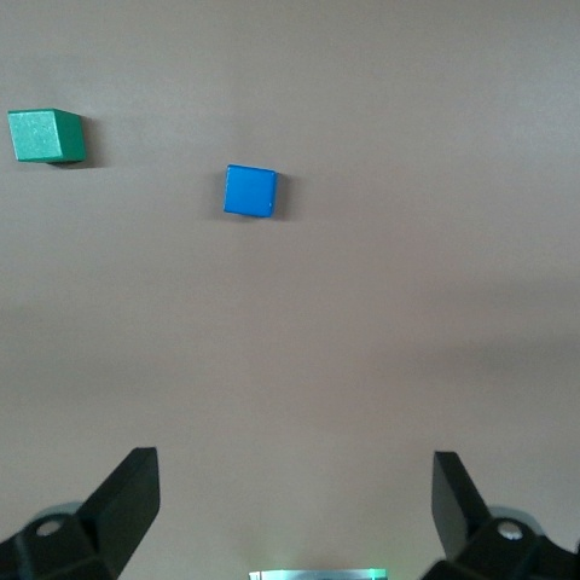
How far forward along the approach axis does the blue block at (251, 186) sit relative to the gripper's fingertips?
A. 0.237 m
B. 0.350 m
B
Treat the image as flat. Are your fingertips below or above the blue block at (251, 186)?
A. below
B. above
A
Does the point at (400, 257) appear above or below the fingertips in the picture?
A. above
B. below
A
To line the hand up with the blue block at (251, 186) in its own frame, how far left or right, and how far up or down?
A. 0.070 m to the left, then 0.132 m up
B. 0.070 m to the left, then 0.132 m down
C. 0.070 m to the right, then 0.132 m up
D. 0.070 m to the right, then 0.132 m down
A
